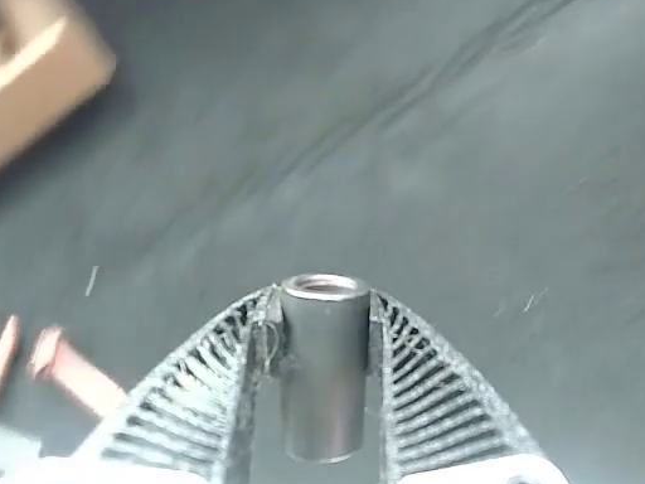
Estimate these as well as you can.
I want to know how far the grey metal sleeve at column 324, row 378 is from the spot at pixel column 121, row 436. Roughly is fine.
About 5 centimeters apart.

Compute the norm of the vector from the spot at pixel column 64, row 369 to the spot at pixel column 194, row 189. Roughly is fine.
Close to 10 centimeters.

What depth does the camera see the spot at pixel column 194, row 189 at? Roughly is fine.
Looks like 29 centimeters.

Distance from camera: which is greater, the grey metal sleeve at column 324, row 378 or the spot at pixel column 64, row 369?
I think the spot at pixel column 64, row 369.

